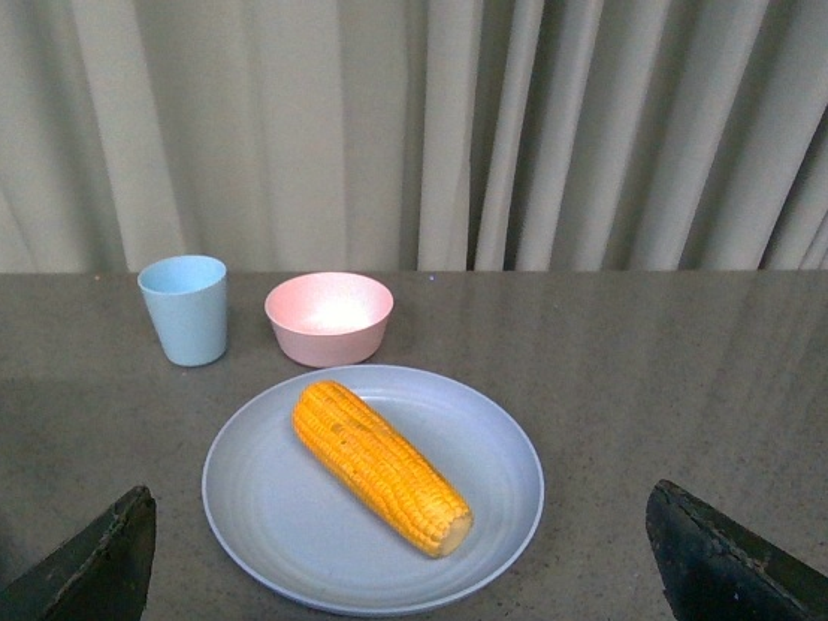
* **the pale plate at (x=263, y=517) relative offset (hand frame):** left: 6.5 cm / down: 20.9 cm / forward: 21.0 cm
